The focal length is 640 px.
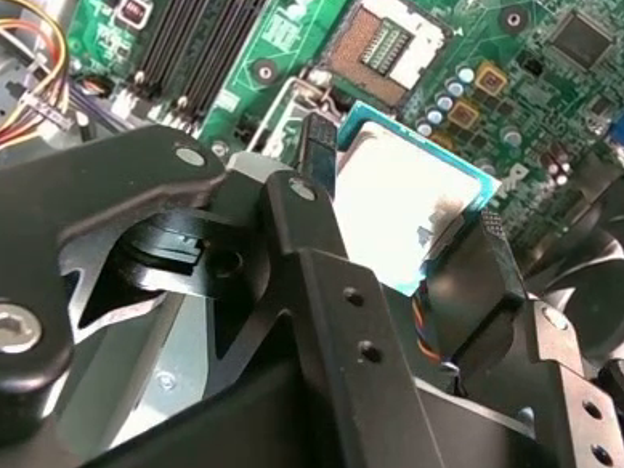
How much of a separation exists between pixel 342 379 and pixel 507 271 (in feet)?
0.23

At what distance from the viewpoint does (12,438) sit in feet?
0.22

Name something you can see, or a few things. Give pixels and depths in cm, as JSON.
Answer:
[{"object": "cpu", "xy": [405, 201], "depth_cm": 14.4}, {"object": "square socket", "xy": [384, 39], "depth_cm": 26.5}]

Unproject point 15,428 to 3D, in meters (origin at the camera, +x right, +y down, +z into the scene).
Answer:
(-0.030, 0.020, 0.065)

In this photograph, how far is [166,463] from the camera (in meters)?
0.06

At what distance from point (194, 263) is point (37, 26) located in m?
0.20

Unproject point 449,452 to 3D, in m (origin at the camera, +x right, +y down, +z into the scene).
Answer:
(0.018, 0.029, 0.081)

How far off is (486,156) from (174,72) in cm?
14.3

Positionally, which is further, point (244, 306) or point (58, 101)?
point (58, 101)

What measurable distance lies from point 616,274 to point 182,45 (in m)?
0.19

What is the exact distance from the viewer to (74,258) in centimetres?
8.5

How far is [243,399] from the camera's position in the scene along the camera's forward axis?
2.92 inches

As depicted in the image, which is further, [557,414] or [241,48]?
[241,48]

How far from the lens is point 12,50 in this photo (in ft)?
0.89

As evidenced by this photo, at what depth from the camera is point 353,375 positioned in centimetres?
7.4

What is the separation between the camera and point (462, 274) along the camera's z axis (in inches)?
5.56

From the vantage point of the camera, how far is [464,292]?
0.454 feet

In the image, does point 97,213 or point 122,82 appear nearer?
point 97,213
